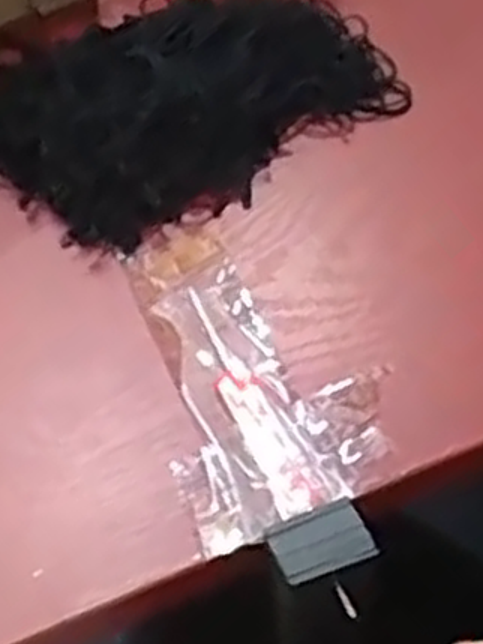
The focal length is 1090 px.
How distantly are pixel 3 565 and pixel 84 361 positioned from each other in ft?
0.28

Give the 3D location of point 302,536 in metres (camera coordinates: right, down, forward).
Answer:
(0.020, 0.072, 0.363)

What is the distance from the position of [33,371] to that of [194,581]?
0.11 meters

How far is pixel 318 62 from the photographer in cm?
49.5

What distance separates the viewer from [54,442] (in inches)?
16.21

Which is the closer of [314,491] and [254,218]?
[314,491]

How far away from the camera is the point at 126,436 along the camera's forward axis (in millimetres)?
407

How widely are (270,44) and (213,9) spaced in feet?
0.10

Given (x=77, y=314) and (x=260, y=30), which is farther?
(x=260, y=30)

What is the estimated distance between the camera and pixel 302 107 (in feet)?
1.62

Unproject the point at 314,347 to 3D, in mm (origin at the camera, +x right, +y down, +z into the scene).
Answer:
(28, 10, 419)

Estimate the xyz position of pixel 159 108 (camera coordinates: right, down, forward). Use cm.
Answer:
(-3.4, -8.9, 46.1)

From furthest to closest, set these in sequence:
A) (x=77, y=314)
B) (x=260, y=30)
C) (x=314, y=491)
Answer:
(x=260, y=30) > (x=77, y=314) > (x=314, y=491)

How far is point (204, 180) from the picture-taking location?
0.47 m

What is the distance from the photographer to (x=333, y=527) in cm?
36.4

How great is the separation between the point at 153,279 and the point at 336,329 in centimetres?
8.0

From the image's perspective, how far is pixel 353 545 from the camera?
0.36 meters

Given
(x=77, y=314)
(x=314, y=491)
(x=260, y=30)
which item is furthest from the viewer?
(x=260, y=30)

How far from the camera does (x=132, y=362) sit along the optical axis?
0.42 meters

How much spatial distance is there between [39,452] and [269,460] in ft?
0.28

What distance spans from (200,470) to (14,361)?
9.5 cm

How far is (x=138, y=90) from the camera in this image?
1.523 ft
